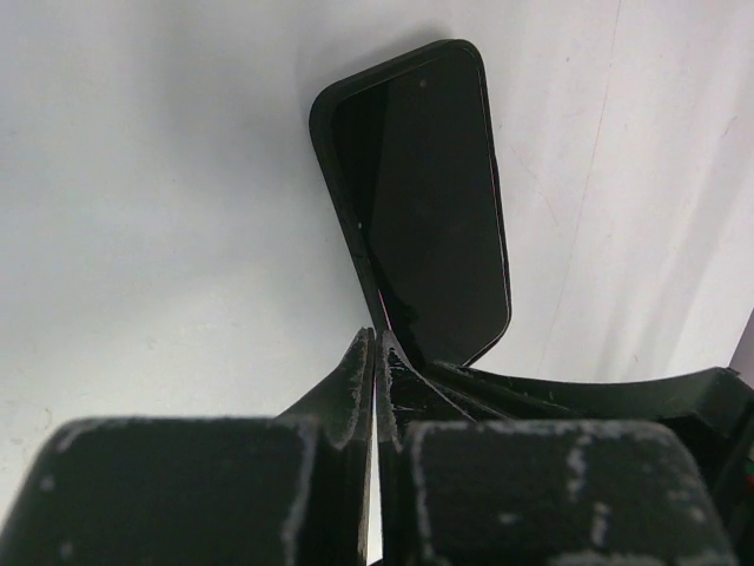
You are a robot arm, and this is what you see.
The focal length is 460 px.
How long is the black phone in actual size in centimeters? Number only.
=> 13.4
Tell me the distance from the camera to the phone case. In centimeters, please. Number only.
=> 15.3
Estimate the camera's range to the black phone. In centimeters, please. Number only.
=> 17.0
